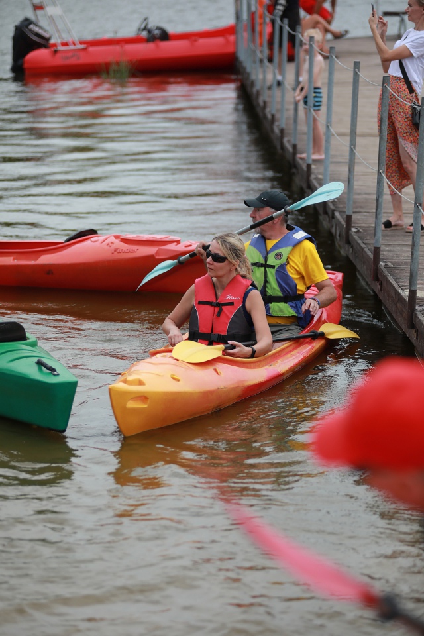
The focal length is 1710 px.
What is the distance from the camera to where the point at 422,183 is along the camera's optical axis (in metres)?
9.11

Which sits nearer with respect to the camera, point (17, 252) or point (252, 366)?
point (252, 366)

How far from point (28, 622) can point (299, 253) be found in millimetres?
4559

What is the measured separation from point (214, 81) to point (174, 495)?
29.1m

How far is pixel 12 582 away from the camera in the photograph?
568cm

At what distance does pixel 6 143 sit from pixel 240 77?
11.5 meters

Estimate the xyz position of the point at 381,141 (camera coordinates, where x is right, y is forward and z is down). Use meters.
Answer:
(1.09, 10.95, -1.13)

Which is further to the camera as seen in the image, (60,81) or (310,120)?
(60,81)

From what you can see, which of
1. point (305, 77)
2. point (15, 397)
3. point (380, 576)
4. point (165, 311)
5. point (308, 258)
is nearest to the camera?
point (380, 576)

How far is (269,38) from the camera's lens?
108 ft

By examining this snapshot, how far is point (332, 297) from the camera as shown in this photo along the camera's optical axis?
9641 millimetres

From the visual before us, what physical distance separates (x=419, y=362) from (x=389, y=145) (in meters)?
2.60

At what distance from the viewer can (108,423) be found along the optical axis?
8.12m

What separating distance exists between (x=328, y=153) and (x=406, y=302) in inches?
209

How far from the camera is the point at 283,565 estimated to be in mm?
5840

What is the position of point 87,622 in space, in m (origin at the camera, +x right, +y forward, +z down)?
(-0.39, 5.31, 0.95)

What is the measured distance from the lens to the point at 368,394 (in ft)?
21.0

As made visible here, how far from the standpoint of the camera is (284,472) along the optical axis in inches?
283

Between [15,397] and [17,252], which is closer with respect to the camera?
[15,397]

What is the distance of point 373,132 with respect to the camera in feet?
62.5

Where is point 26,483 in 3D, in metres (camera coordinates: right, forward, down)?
(-0.76, 6.96, 0.68)

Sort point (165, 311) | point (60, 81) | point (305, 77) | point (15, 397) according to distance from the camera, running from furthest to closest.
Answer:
1. point (60, 81)
2. point (305, 77)
3. point (165, 311)
4. point (15, 397)

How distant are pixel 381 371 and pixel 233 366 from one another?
2022mm
